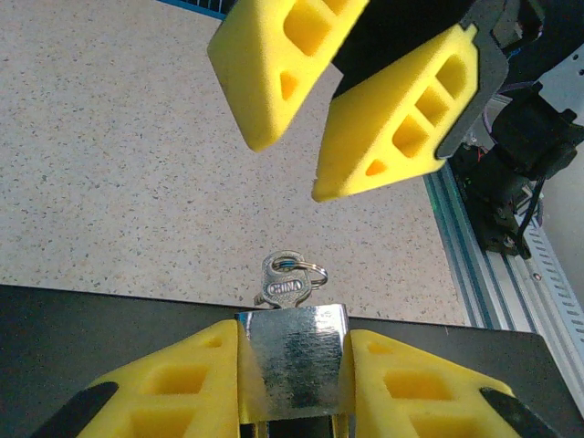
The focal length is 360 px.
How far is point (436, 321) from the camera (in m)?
0.350
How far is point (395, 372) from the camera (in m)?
0.069
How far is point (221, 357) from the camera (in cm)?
7.3
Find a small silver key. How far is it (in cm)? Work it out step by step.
Position in the image: (286, 286)
Endpoints: (263, 275), (311, 284)
Size in the image = √((311 - 263)² + (284 - 275)²) = 49 px
Actual size ≈ 1.4 cm
Depth = focal length · actual size / size in the image = 360 · 1.4 / 49 = 10.3 cm
